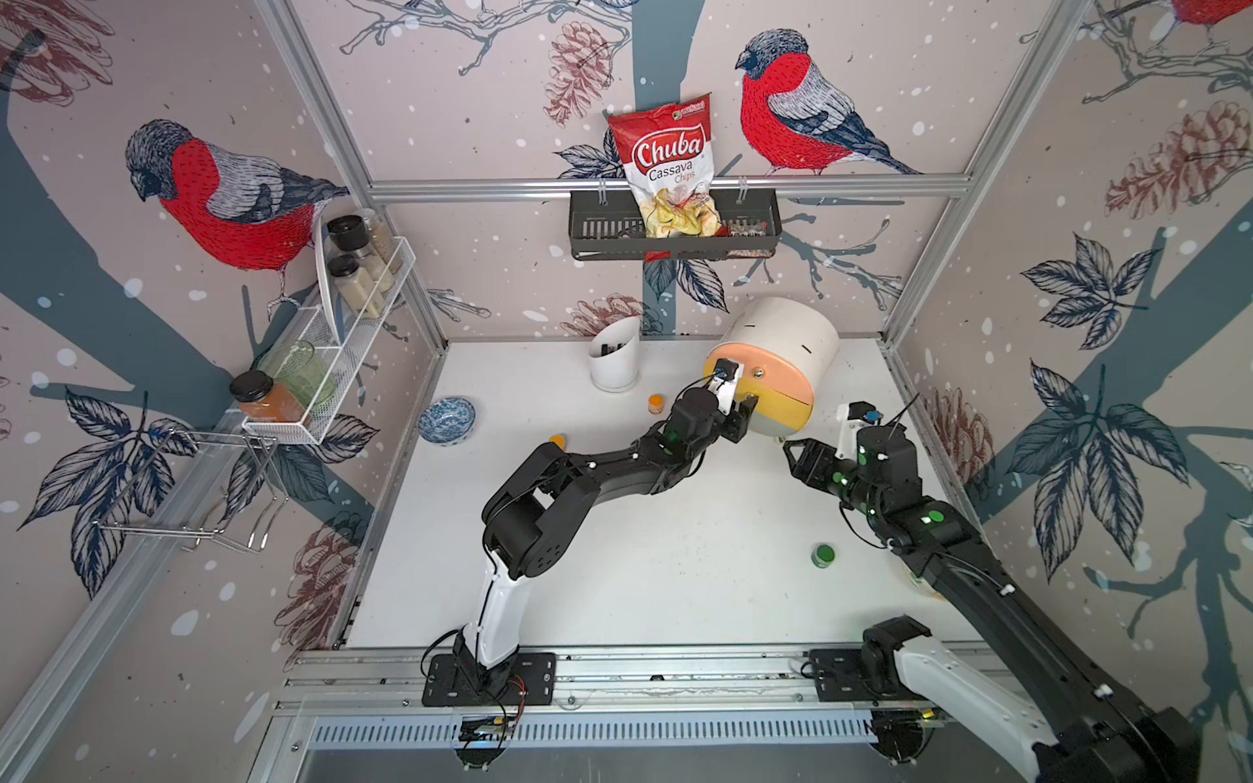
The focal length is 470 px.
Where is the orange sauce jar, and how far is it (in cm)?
(265, 400), 60.5 cm
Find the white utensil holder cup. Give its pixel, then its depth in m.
(615, 352), 0.995 m
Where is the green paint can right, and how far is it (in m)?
(823, 556), 0.842 m
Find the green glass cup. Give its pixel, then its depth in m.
(303, 376), 0.661 m
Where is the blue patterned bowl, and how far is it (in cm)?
(447, 421), 104.6 cm
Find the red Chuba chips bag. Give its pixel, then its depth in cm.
(665, 151), 80.6 cm
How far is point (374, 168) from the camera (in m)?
0.924
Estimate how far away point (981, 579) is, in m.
0.493
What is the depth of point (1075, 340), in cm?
73.7
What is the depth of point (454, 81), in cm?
81.8
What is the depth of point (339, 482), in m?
0.885
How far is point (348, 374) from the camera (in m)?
0.740
